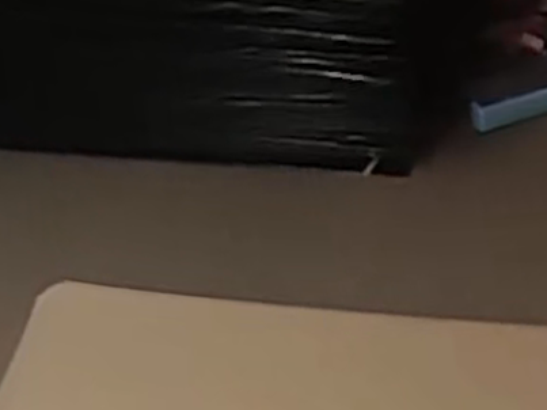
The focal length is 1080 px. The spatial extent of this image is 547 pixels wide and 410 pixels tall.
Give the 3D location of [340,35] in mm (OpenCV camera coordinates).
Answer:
(45, -114, 720)

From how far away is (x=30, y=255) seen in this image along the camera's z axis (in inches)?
32.57

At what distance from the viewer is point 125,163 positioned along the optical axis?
2.789ft

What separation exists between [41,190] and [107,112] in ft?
0.272

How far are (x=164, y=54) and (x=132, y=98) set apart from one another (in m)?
0.068

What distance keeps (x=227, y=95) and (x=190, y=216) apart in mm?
97

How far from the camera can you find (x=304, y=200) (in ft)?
2.644

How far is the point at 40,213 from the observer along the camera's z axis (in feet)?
2.723

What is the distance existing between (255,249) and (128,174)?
116 mm

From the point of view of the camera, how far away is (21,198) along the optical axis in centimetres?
82.9

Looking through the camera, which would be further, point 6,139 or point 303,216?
point 6,139

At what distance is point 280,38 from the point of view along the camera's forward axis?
0.739 metres

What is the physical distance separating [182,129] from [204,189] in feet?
0.184

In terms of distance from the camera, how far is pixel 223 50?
0.762 meters

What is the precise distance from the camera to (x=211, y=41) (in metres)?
0.761

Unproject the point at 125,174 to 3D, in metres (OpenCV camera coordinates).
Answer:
(-0.115, -0.024, 0.838)

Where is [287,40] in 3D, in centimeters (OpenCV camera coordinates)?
(0.9, -11.4, 73.8)

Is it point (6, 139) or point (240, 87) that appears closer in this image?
point (240, 87)

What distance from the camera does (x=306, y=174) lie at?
802 millimetres

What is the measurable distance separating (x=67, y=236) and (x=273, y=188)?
0.164 metres
